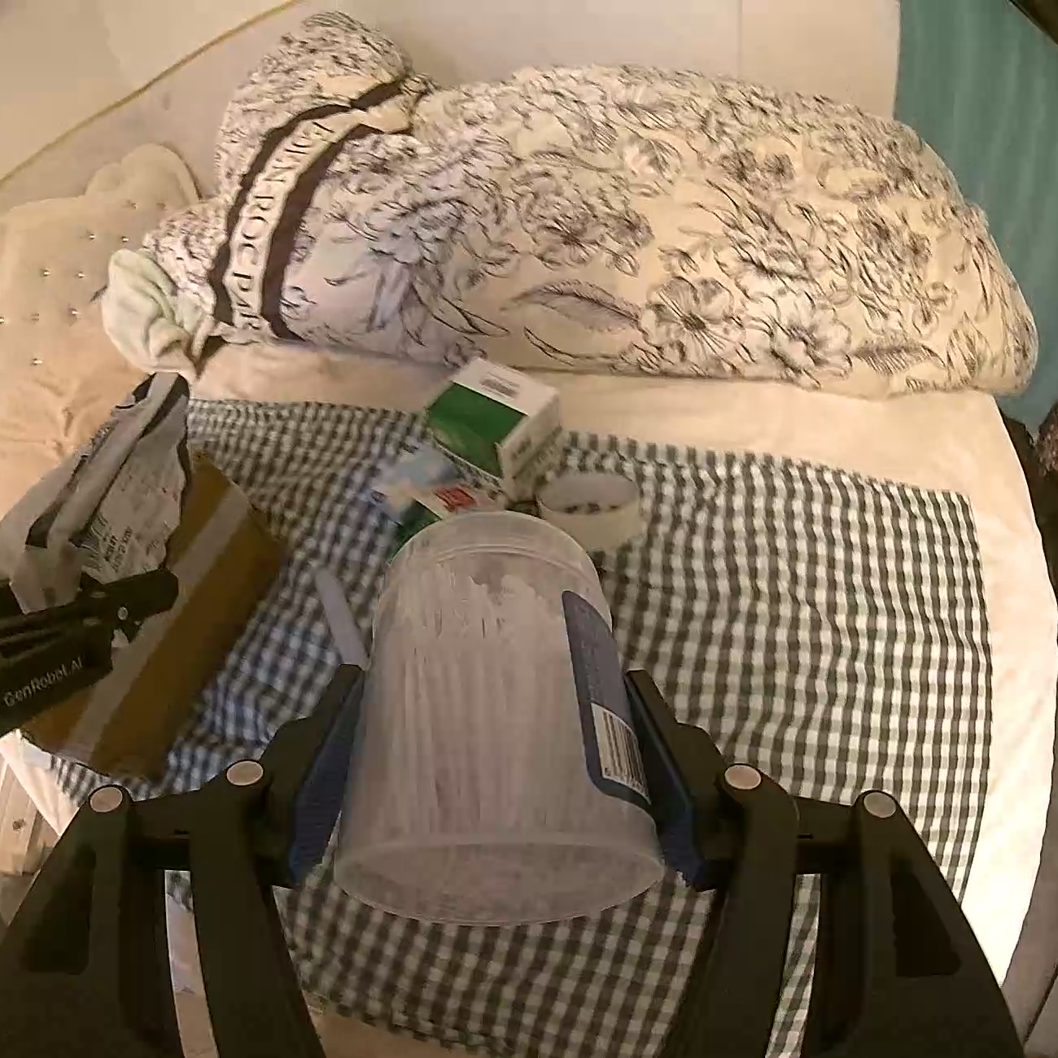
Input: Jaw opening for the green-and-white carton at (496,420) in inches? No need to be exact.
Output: 4
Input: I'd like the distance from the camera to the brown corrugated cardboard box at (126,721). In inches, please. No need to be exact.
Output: 11
